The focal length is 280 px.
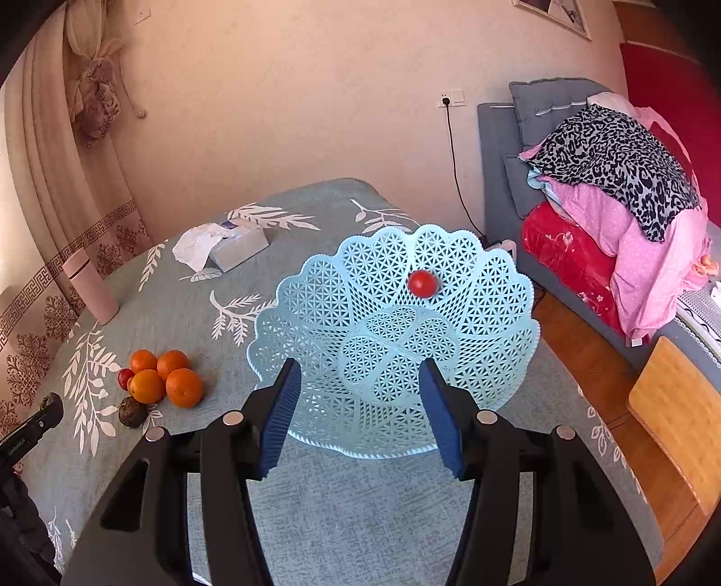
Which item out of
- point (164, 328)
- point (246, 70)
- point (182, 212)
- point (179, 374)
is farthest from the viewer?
point (182, 212)

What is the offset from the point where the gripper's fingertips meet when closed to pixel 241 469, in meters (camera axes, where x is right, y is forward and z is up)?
(-0.032, -0.070, -0.010)

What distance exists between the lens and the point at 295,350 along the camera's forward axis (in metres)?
0.233

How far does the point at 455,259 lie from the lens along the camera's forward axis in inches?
9.53

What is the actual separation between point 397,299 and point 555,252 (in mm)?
1161

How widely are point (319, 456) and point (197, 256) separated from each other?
0.378 meters

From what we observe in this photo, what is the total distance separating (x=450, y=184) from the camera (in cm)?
133.2

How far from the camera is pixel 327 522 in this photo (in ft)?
0.430

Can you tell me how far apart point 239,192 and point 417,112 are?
2.925 ft

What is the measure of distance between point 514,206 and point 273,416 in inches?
59.66

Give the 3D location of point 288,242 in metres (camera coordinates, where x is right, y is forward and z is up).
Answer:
(-0.112, 0.436, 0.086)

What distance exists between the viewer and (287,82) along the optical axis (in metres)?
0.859

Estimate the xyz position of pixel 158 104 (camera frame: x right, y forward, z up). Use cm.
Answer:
(-82.2, 71.0, 79.1)

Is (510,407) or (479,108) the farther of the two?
(479,108)

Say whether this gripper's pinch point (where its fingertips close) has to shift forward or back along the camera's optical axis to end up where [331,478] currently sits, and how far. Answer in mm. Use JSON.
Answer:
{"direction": "forward", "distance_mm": 28}

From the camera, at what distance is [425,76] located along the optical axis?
979 millimetres

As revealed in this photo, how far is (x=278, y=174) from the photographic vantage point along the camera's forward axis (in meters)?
1.068

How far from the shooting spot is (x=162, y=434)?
0.201 ft

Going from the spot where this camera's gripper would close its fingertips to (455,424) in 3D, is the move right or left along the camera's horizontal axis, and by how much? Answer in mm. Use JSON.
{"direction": "right", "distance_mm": 28}

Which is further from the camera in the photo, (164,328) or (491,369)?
(164,328)

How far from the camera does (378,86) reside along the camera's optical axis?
96.6cm

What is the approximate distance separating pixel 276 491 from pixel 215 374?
0.147 m

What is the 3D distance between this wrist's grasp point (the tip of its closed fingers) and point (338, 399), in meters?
0.089

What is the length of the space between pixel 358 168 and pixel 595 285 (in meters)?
1.160

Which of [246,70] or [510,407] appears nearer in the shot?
[510,407]

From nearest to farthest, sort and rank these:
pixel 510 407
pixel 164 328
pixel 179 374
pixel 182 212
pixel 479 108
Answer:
1. pixel 510 407
2. pixel 179 374
3. pixel 164 328
4. pixel 182 212
5. pixel 479 108

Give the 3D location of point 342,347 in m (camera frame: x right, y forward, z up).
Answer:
(-0.014, 0.250, -0.047)
